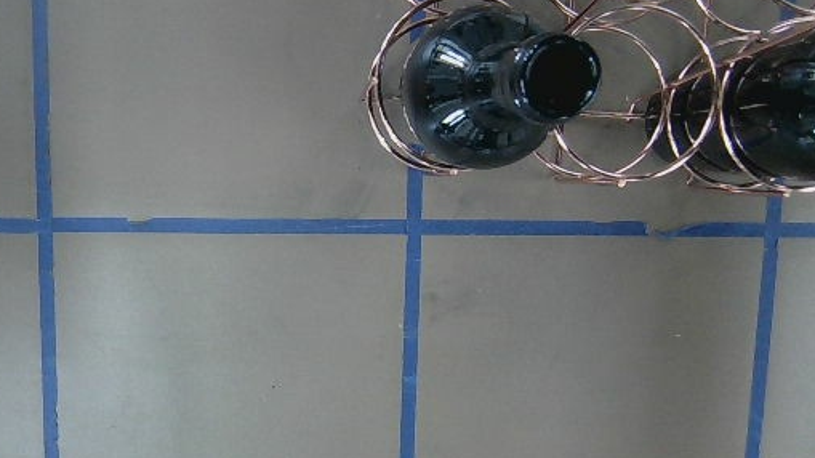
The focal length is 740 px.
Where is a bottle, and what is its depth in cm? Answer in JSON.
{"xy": [489, 82], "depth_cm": 28.3}
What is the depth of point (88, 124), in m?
0.479
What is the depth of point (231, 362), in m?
0.498
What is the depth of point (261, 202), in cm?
48.4
